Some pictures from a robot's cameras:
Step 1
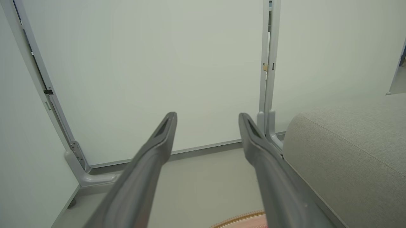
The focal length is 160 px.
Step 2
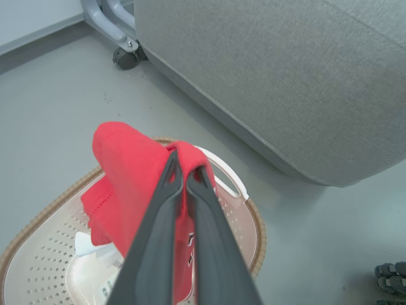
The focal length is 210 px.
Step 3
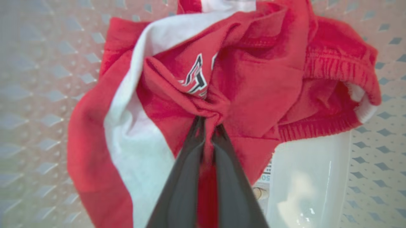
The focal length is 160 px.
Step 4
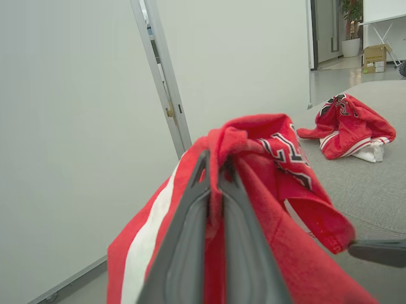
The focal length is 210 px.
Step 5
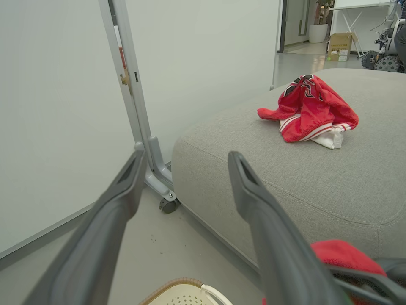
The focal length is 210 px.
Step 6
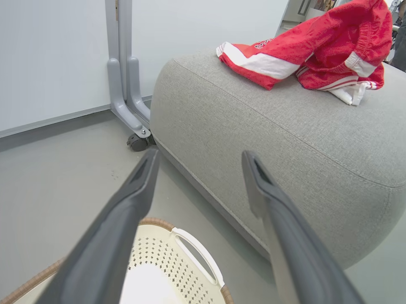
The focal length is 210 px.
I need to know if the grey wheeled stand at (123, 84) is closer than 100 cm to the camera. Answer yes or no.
yes
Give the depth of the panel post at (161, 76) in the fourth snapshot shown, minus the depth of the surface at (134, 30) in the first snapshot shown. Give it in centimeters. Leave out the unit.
13.1
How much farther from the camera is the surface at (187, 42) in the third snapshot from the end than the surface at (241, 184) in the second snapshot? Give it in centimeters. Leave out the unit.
47.9
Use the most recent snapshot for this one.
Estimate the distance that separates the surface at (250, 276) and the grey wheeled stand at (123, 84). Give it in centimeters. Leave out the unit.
67.2
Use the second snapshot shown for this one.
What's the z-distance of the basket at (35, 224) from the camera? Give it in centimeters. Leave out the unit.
22.1
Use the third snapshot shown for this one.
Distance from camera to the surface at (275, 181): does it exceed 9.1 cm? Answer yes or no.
yes
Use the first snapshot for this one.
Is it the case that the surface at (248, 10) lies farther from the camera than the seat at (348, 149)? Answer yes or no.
yes
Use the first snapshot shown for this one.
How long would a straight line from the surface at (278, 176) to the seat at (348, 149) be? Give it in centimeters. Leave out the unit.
51.1
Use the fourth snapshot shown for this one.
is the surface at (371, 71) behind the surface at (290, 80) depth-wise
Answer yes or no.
yes
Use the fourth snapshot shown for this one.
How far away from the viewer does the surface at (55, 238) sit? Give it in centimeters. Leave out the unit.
63.9
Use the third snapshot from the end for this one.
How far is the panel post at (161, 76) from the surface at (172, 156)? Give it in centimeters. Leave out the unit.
30.4
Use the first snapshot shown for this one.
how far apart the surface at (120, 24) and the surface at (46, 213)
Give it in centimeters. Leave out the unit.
72.8
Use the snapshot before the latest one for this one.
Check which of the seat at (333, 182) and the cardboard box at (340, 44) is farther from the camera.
cardboard box
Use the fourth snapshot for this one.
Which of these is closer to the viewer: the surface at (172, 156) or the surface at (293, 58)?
surface at (172, 156)
